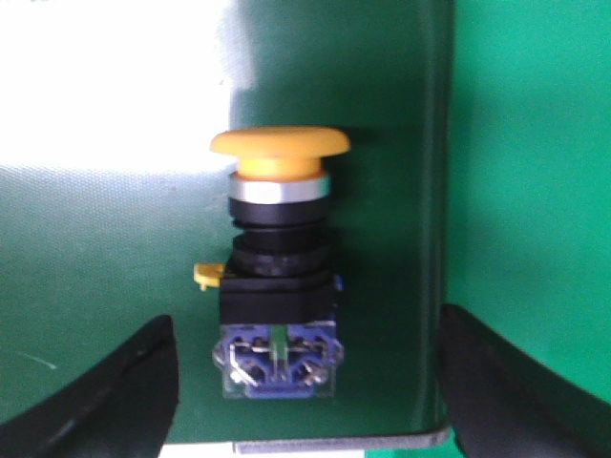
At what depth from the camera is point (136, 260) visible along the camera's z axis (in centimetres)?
15.5

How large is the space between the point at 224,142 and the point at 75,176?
0.055 metres

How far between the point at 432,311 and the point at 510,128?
9.7 centimetres

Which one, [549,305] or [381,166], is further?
[549,305]

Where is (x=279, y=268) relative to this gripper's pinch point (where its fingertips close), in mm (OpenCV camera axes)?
(-9, -18, 11)

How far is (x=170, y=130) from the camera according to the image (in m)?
0.147

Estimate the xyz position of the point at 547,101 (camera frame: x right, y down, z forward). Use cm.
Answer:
(10.7, -5.1, 20.7)

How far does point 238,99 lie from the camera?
14.5 cm

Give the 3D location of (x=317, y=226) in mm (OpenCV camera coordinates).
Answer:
(4, 2, 132)

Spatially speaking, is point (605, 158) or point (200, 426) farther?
point (605, 158)

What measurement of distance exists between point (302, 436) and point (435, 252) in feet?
0.266

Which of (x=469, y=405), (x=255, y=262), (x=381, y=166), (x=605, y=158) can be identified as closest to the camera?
(x=469, y=405)

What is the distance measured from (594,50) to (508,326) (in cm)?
12.8

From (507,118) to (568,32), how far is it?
43mm

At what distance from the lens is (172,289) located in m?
0.158

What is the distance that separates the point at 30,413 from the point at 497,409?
77 millimetres

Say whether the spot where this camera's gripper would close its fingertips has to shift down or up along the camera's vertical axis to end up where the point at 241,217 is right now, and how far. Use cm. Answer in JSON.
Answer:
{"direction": "up", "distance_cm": 3.2}

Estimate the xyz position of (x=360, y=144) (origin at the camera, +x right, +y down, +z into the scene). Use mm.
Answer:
(18, -23, 149)

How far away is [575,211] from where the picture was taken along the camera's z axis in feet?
0.702

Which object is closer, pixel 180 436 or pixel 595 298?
pixel 180 436

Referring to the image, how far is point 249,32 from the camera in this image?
0.142 meters

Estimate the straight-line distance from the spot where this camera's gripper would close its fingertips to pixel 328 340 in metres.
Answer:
0.019

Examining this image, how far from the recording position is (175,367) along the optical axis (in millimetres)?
107

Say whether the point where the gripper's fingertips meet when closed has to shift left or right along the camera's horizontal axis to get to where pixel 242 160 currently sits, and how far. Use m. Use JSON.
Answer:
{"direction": "left", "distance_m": 0.020}

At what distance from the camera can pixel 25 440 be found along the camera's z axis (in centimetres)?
6.6

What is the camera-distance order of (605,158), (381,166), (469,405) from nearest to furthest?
(469,405) < (381,166) < (605,158)

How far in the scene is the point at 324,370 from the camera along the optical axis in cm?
13.7
